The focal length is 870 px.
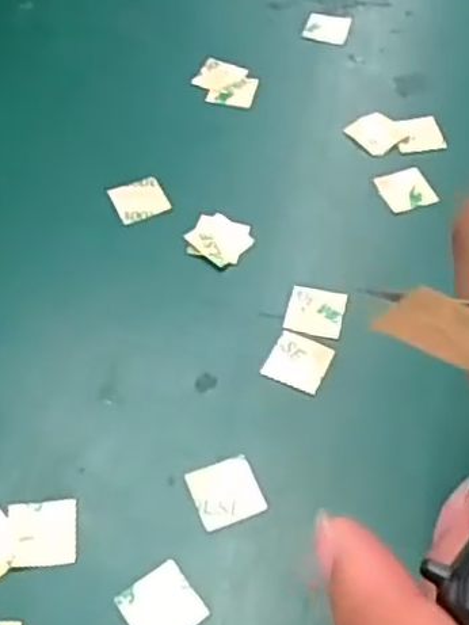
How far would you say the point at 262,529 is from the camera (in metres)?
0.203

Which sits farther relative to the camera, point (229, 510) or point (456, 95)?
point (456, 95)

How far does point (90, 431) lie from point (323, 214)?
96mm

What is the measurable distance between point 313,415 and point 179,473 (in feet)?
0.119

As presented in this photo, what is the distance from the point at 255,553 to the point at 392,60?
0.603 ft

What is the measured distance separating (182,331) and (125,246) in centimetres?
3.5

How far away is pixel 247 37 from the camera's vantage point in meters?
0.309

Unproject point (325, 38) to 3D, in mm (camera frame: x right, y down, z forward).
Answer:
(33, -99, 310)

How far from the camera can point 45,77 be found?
29.7 cm

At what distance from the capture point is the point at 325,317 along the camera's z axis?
237 mm

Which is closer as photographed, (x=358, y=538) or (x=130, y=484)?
(x=358, y=538)

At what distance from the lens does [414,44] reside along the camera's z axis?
0.308 metres

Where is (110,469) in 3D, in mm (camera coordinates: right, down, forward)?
(-30, 38, 212)

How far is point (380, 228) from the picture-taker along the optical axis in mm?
257

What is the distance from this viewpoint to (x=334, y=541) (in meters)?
0.152

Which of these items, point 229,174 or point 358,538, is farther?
point 229,174

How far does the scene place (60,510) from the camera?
206 millimetres

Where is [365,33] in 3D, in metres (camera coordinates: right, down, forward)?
(0.048, -0.102, 0.311)

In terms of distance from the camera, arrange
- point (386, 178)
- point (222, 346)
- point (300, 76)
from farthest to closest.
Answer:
point (300, 76) > point (386, 178) > point (222, 346)

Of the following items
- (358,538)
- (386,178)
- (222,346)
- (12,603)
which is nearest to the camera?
(358,538)

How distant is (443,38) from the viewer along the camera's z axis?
12.19 inches

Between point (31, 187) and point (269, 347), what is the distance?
94 millimetres

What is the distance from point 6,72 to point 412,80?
0.141 metres
